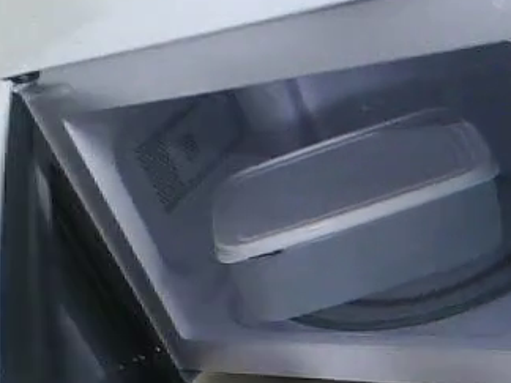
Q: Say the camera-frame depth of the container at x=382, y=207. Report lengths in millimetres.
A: 456
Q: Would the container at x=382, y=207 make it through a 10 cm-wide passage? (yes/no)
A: No.
